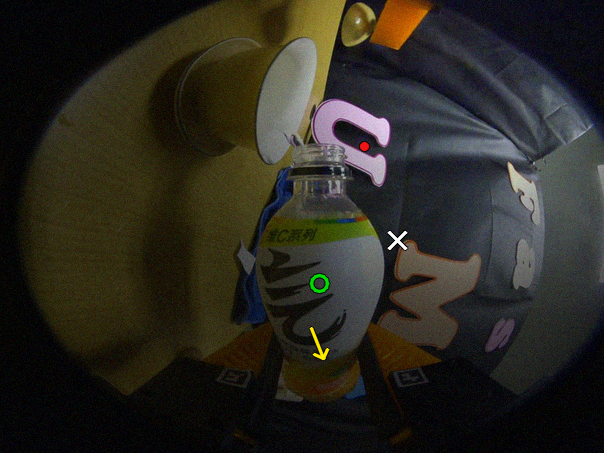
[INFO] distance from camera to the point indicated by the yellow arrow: 0.078 meters
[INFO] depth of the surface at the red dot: 0.634 meters
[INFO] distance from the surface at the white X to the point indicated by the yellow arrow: 0.527 meters
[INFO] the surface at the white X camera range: 0.531 meters
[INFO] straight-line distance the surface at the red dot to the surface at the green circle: 0.695 meters
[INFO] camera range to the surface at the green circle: 0.066 meters
